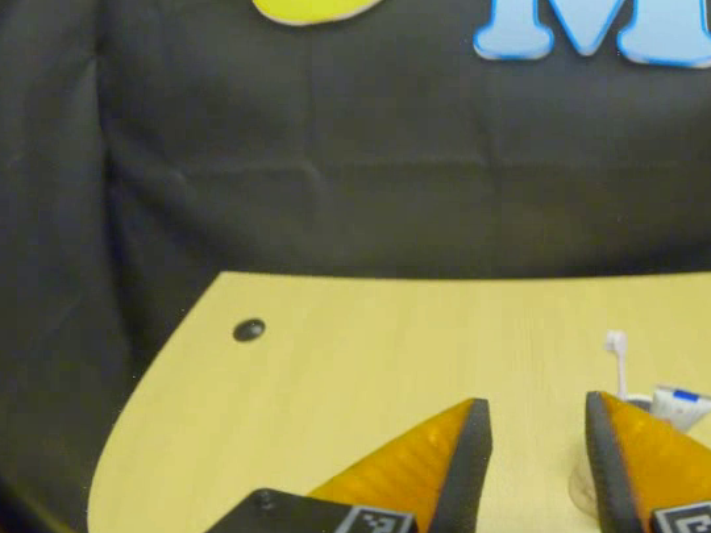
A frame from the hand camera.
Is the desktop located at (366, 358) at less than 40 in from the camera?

yes

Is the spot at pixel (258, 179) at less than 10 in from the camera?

no

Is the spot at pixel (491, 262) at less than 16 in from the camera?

no

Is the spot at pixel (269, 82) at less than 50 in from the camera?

yes

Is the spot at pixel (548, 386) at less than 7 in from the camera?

no

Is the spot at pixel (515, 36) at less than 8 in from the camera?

no

